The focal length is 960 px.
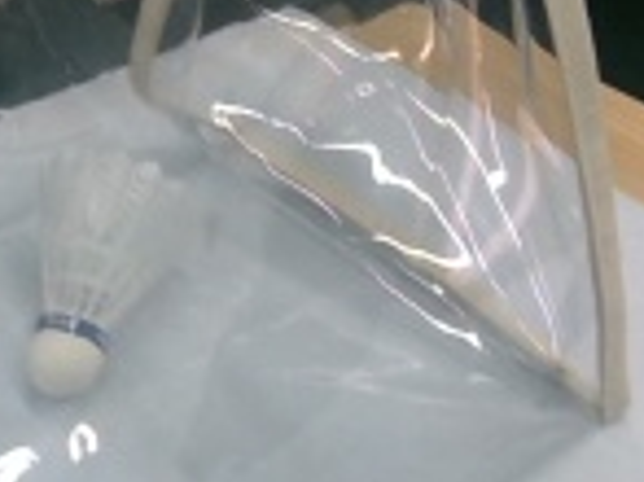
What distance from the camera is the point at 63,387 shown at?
1.032ft

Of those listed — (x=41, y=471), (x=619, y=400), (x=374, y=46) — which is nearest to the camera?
(x=41, y=471)

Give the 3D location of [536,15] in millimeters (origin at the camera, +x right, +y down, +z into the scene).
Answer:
(63, -68, 290)

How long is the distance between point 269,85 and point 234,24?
0.091 feet

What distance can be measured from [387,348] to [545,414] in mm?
56

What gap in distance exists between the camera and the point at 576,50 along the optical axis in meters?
0.283

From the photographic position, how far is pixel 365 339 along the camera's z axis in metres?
0.347

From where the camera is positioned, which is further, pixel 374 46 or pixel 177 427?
pixel 374 46

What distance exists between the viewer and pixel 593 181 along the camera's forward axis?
0.298 m

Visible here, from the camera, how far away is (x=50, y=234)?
326mm

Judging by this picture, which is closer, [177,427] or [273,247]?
[177,427]

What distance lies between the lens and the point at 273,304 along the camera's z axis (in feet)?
1.171

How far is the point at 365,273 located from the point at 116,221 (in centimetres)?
10.1

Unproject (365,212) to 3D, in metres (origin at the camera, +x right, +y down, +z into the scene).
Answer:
(0.016, -0.012, 0.385)

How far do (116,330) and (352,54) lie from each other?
14.1cm

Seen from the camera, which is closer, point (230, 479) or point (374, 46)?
point (230, 479)

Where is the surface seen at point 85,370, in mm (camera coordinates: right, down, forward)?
(-79, 43, 314)

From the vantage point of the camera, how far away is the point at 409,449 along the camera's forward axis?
1.029ft

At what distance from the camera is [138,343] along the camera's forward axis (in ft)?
1.108

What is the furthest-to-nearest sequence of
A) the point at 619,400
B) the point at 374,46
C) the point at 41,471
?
the point at 374,46 > the point at 619,400 > the point at 41,471

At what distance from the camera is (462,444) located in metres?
0.317

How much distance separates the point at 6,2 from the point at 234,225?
12.6cm
